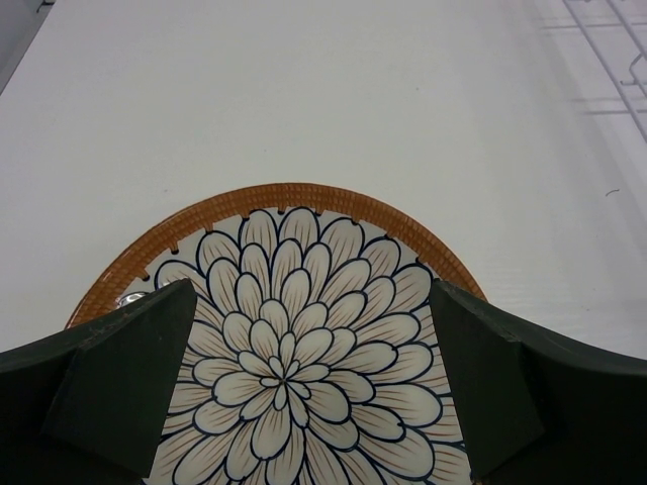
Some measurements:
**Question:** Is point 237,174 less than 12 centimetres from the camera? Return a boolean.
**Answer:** False

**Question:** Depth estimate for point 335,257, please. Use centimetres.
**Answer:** 22.1

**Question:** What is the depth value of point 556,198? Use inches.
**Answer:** 10.1

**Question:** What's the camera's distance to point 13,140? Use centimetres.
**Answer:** 29.8

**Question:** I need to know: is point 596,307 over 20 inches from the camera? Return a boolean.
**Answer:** False

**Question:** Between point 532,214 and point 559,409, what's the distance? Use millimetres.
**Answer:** 208

